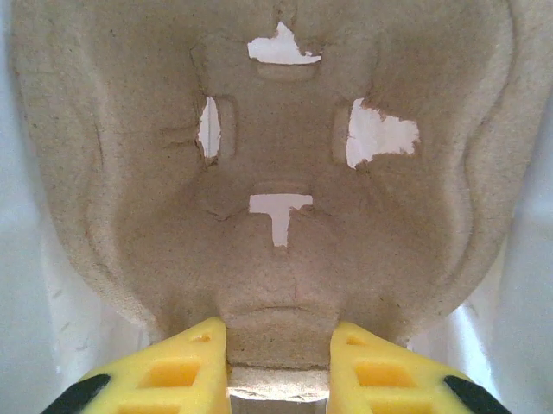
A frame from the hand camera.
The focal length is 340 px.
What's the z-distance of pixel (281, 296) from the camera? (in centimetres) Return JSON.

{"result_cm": 8.5}

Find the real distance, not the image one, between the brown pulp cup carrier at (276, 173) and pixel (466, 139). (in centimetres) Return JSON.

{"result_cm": 5.3}

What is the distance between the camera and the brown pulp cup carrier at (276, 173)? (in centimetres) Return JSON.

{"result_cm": 10.7}

